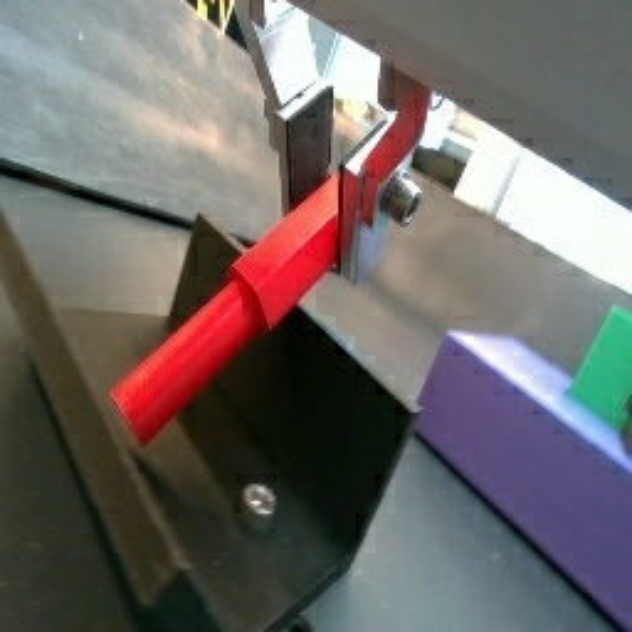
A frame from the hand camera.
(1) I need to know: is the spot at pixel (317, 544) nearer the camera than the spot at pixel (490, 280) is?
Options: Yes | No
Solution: Yes
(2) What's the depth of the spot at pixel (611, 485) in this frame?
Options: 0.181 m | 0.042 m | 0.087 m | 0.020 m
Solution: 0.181 m
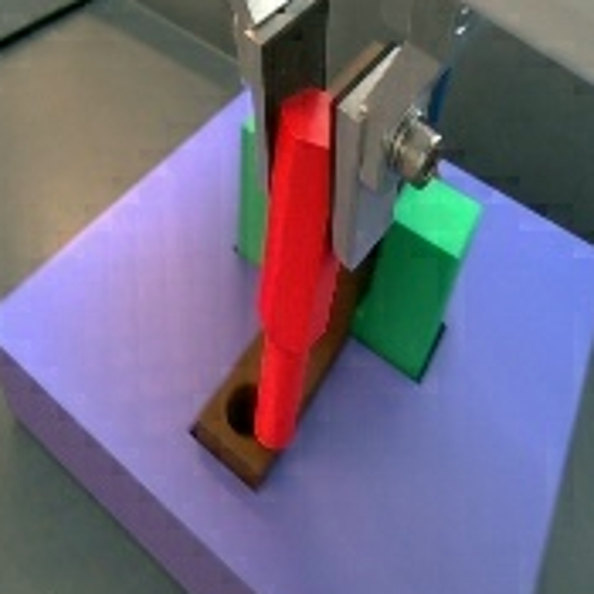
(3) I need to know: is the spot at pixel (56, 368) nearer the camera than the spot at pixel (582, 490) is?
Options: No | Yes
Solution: Yes
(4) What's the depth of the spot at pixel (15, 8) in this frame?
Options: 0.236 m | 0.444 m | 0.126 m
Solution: 0.444 m
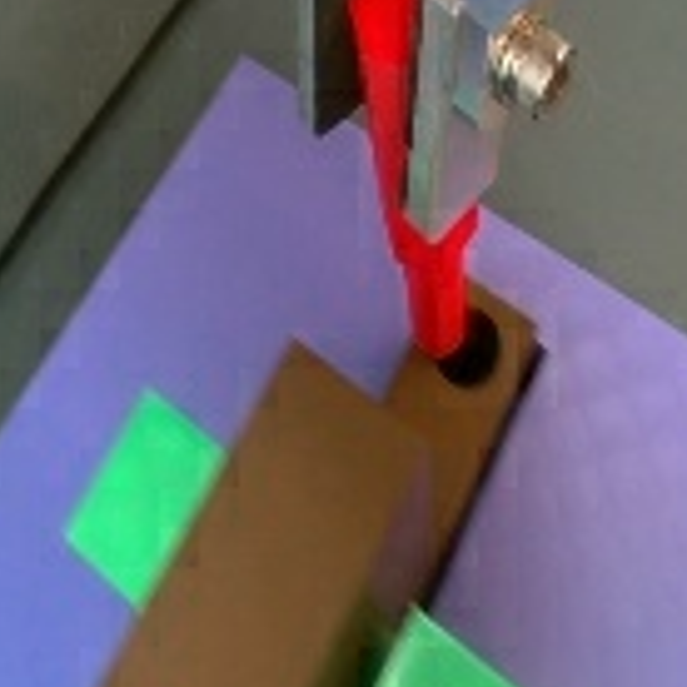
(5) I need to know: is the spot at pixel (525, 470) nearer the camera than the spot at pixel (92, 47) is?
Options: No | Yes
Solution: Yes
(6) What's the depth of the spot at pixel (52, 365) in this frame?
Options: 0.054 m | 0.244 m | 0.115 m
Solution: 0.244 m
